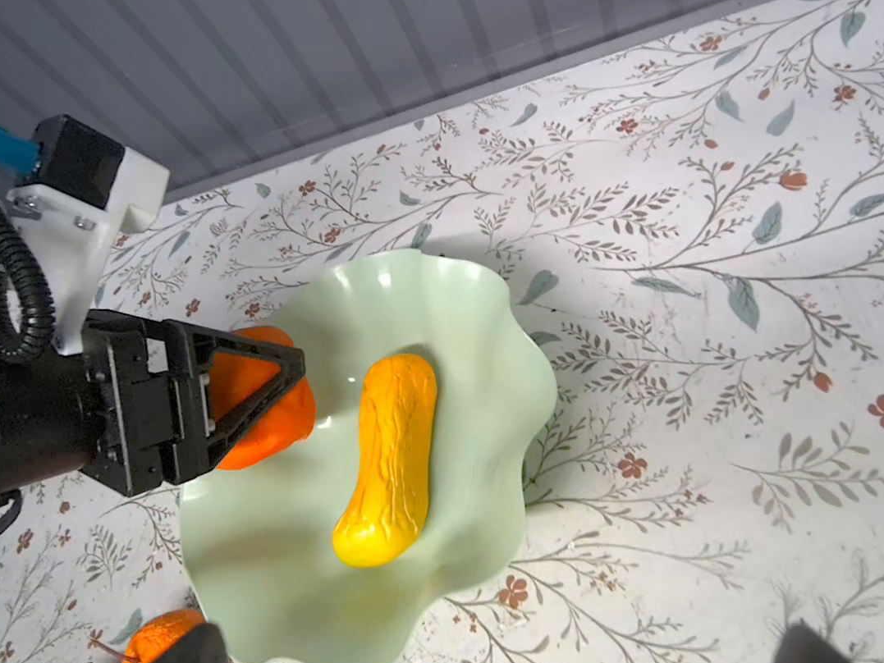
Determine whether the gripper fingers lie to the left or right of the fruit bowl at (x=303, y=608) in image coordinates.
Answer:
right
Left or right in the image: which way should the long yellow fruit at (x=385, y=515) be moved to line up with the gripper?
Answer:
right
